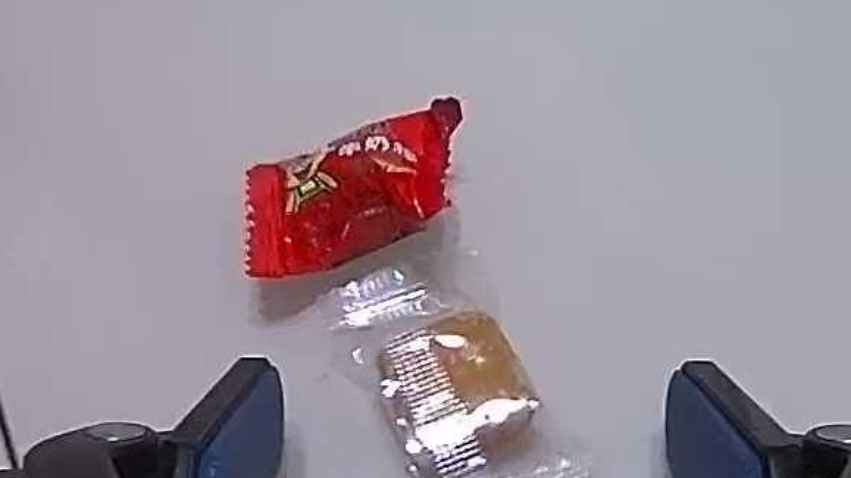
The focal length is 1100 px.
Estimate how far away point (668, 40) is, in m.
0.23
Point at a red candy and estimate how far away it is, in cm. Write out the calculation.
Pixel: (356, 194)
Edges: (245, 233), (449, 161)
Size in the image = √((449 - 245)² + (233 - 161)²) = 216 px
True size ≈ 3.8 cm
Depth = focal length · true size / size in the image = 1100 · 3.8 / 216 = 19.4 cm
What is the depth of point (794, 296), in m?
0.19
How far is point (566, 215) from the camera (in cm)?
20.3
